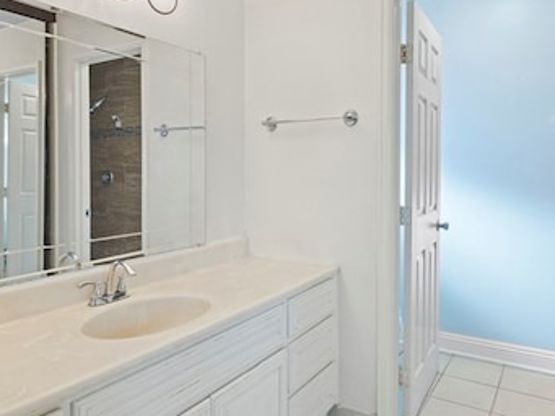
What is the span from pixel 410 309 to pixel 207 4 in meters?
1.73

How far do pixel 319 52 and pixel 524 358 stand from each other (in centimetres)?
216

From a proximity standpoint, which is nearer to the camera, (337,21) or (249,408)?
(249,408)

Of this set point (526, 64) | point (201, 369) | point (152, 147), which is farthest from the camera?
point (526, 64)

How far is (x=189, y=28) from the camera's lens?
1.97 metres

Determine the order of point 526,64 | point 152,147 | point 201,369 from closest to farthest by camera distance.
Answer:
1. point 201,369
2. point 152,147
3. point 526,64

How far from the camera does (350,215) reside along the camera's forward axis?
2.04 m

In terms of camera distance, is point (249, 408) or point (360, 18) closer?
point (249, 408)

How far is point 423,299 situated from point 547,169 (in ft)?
3.59

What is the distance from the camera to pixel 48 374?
41.5 inches

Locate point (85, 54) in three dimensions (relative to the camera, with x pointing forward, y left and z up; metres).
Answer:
(1.58, 0.70, 0.57)

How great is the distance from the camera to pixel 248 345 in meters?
1.54

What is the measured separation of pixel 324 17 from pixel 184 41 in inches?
26.2

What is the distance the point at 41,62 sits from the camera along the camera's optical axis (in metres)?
1.47

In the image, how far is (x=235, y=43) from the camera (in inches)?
87.5

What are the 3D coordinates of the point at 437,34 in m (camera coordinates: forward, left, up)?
(2.30, -0.86, 0.94)

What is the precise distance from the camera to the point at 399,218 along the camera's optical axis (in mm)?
1970

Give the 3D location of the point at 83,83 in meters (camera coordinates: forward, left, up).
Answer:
(1.60, 0.71, 0.46)

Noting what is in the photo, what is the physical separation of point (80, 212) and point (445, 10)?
2459mm

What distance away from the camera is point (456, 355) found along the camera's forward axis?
114 inches

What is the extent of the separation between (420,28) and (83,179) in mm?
1608

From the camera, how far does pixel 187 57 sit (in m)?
1.98

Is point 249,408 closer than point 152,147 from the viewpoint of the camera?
Yes
